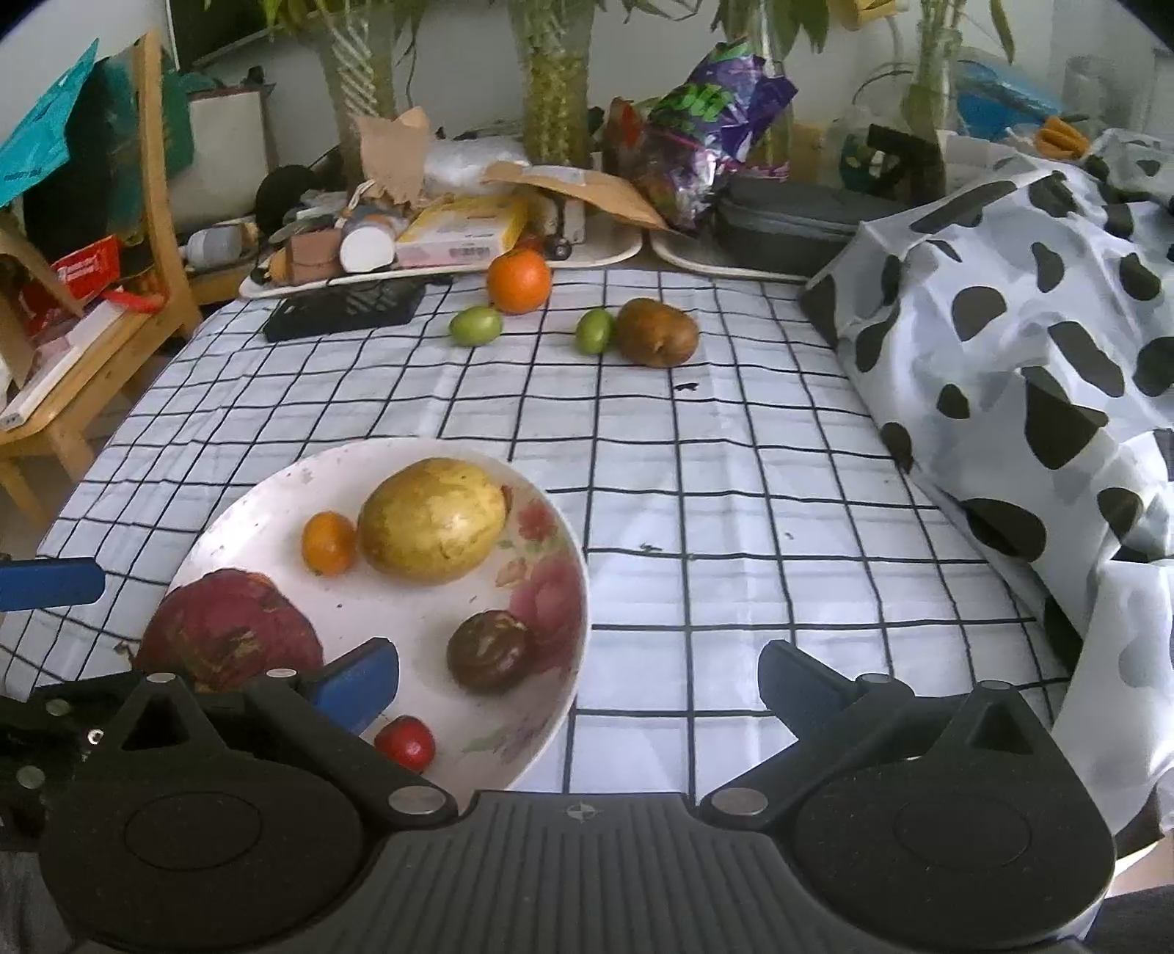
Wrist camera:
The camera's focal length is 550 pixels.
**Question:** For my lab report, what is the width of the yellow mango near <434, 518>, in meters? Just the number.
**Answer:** 0.062

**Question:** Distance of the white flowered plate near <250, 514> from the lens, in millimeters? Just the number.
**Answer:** 249

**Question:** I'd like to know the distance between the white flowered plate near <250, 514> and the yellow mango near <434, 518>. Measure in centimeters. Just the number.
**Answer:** 12.0

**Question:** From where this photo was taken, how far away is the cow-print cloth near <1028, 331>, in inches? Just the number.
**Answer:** 10.7

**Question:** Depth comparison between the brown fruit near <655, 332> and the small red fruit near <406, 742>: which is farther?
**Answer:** brown fruit

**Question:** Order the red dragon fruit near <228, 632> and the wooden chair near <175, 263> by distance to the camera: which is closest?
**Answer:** red dragon fruit

